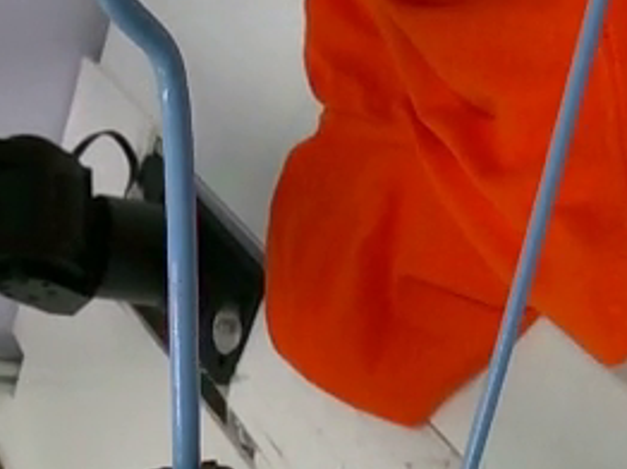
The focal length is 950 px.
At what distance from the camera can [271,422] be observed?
0.49 metres

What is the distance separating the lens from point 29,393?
85.4 centimetres

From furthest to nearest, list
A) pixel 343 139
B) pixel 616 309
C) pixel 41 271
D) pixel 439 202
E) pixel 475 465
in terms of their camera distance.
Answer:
pixel 41 271 > pixel 343 139 > pixel 439 202 > pixel 475 465 > pixel 616 309

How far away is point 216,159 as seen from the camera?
0.59 metres

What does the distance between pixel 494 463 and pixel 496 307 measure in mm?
59

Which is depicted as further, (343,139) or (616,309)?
(343,139)

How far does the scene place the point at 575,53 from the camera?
31.0 centimetres

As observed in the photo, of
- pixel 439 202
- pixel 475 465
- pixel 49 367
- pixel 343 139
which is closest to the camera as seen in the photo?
pixel 475 465

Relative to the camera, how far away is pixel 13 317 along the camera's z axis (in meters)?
0.89

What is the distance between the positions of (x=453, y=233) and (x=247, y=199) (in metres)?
0.20

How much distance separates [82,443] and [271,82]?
34.9 centimetres

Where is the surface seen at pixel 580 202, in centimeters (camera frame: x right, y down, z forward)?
(8.1, -0.9, 30.1)

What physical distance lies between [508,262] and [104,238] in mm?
272

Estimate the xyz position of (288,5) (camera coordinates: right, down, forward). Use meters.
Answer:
(-0.015, -0.123, 0.539)

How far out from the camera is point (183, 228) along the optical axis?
0.474ft

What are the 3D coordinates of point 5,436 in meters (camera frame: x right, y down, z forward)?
(-0.306, 0.200, 0.901)

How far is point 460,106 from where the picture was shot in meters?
0.36

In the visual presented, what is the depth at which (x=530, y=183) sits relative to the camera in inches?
12.87

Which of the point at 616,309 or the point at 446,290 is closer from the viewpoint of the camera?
the point at 616,309

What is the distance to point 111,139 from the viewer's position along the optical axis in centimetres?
72.4

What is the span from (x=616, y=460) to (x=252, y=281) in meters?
0.25

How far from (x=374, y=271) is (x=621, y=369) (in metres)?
0.13

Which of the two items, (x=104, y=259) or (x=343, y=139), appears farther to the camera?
(x=104, y=259)
